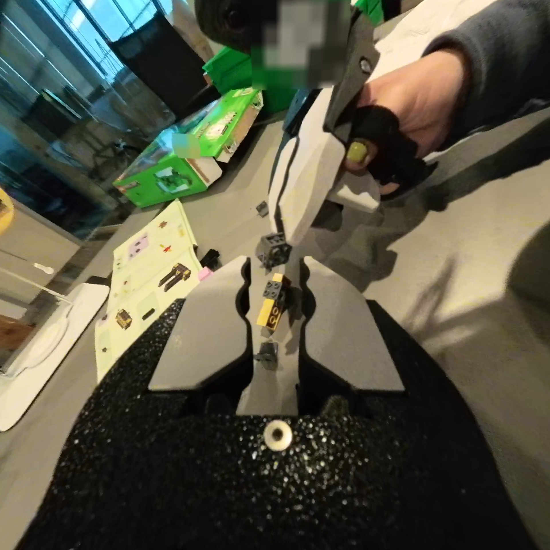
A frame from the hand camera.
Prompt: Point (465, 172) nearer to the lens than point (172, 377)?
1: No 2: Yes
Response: 1: No

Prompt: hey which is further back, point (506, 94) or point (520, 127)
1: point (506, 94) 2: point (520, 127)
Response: 2: point (520, 127)

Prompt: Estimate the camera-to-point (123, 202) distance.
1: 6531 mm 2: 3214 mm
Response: 2: 3214 mm

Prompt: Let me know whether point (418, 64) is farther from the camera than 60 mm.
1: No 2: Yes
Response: 2: Yes

